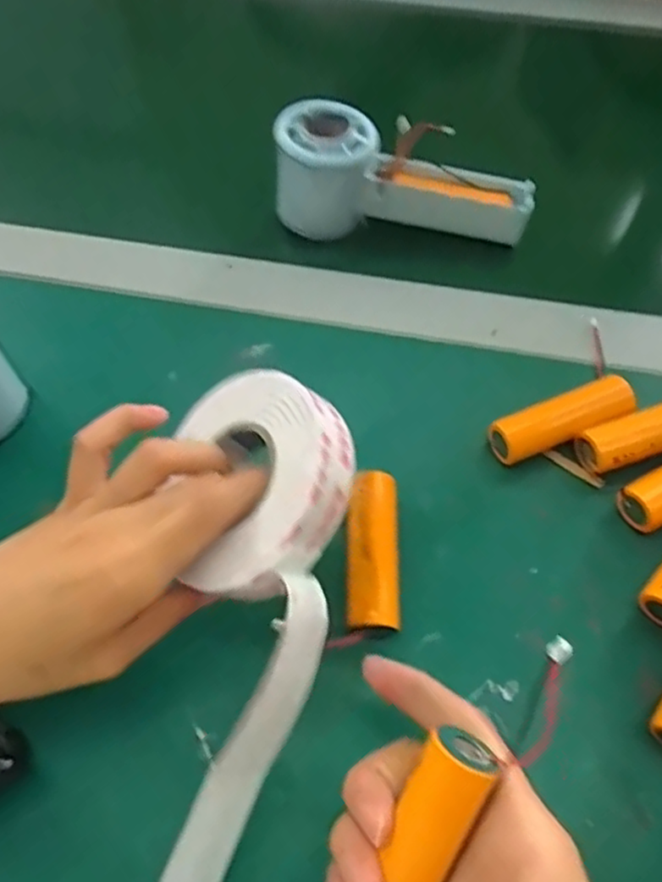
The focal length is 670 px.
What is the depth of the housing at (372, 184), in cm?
39.9
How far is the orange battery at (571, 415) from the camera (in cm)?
33.5
